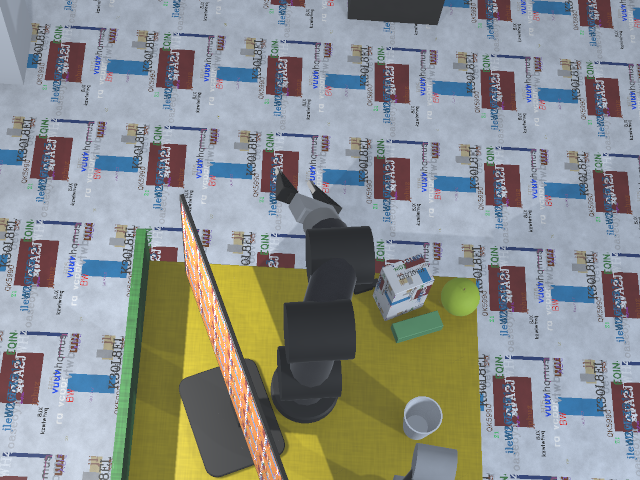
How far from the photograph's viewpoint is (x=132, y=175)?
11.317 ft

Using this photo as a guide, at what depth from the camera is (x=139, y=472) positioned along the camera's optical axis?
223.4 centimetres

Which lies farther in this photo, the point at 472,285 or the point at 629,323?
the point at 629,323

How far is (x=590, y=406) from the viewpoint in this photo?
3.259m

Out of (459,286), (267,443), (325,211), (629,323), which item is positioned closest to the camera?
(267,443)

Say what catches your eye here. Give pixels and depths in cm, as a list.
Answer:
- box (403, 286): 227.5 cm
- cup (421, 417): 232.4 cm

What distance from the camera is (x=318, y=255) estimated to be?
2033 millimetres

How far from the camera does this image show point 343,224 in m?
2.122

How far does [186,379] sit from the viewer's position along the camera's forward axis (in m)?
2.311

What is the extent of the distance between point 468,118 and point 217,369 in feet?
5.336

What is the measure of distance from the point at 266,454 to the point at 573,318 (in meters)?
1.739

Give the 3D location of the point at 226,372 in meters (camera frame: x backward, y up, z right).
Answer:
(-2.080, -0.248, -0.175)

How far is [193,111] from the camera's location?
3.561 metres

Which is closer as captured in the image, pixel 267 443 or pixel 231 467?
pixel 267 443

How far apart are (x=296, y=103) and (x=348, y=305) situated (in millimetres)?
1738

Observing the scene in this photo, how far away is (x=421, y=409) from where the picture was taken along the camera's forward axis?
2298 mm

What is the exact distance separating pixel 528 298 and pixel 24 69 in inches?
68.59

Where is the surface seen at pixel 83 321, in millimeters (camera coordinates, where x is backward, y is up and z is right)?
(-3242, -238, -690)
